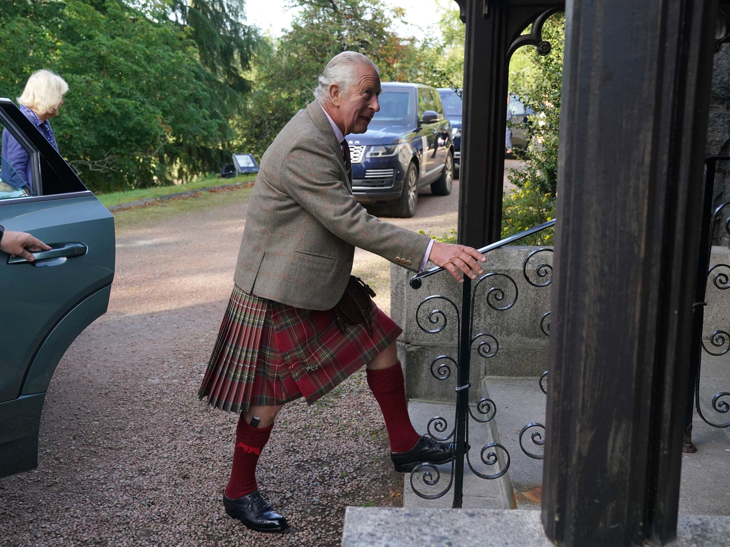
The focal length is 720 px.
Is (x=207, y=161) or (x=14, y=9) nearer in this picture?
(x=14, y=9)

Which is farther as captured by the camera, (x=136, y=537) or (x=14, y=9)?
(x=14, y=9)

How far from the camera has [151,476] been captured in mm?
3398

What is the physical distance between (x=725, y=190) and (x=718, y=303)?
0.92m

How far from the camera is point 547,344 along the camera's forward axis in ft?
13.3

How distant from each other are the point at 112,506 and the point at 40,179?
4.79 feet

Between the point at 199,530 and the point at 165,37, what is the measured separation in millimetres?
16566

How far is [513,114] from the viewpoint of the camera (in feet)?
21.2

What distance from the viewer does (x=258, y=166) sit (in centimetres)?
1846

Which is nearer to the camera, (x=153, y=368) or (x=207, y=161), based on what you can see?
(x=153, y=368)

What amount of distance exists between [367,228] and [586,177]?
1237 millimetres

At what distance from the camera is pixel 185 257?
845 cm

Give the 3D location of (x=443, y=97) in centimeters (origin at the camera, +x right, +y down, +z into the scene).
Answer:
(175, -392, 1611)

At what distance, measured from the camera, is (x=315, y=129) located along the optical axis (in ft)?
8.72

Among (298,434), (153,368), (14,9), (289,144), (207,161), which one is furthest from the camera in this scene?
(207,161)

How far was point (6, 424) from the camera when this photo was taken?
2686mm

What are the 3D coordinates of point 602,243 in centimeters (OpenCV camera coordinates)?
(47, -6, 142)

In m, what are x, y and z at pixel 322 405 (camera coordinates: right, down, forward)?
(-0.25, 0.78, 4.26)

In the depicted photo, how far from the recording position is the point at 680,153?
138cm

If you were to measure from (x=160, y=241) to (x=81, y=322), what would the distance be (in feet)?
21.6

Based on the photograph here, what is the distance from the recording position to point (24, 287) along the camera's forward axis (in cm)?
272

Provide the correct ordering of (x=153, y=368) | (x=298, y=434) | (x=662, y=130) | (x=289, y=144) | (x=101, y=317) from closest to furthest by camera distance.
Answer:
(x=662, y=130), (x=289, y=144), (x=298, y=434), (x=153, y=368), (x=101, y=317)

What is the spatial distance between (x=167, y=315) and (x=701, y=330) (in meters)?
4.48
